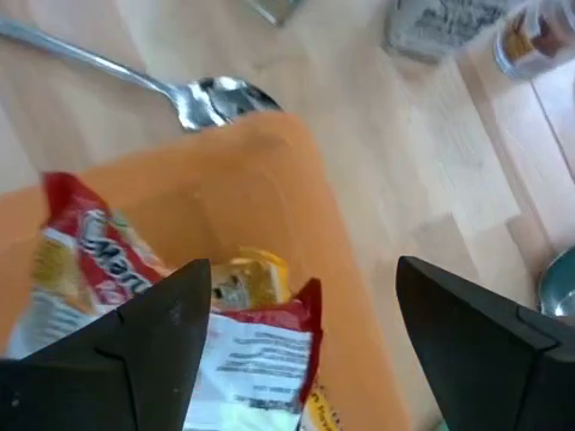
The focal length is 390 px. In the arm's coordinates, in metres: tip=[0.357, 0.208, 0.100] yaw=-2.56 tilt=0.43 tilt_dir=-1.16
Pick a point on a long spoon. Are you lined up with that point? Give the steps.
Long spoon: pixel (199, 98)
Spot straight below the gripper: (284, 262)
Gap right in the image ≈ -0.045 m
Gap up in the image ≈ 0.085 m
Image right, in the arm's axes = (cos(yaw), sin(yaw)) = (cos(-2.56), sin(-2.56)) = (-0.836, -0.549)
Image up, in the arm's axes = (-sin(yaw), cos(yaw)) = (0.549, -0.836)
Move = gap right × image right + gap up × image up = -0.045 × (-0.836, -0.549) + 0.085 × (0.549, -0.836) = (0.084, -0.046) m
New position = tip + move = (0.357, 0.208) + (0.084, -0.046) = (0.441, 0.162) m
Distance to move = √(0.084² + (-0.046)²) = 0.096 m
Lined up (within 0.02 m)? 0.096 ≥ 0.02, so no
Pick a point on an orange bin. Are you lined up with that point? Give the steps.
Orange bin: pixel (290, 180)
Spot straight below the gripper: (284, 262)
Gap right in the image ≈ 0.005 m
Gap up in the image ≈ 0.044 m
Image right, in the arm's axes = (cos(yaw), sin(yaw)) = (cos(-2.56), sin(-2.56)) = (-0.836, -0.549)
Image up, in the arm's axes = (-sin(yaw), cos(yaw)) = (0.549, -0.836)
Move = gap right × image right + gap up × image up = 0.005 × (-0.836, -0.549) + 0.044 × (0.549, -0.836) = (0.020, -0.040) m
New position = tip + move = (0.357, 0.208) + (0.020, -0.040) = (0.377, 0.168) m
Distance to move = √(0.020² + (-0.040)²) = 0.045 m
Lined up (within 0.02 m)? 0.045 ≥ 0.02, so no
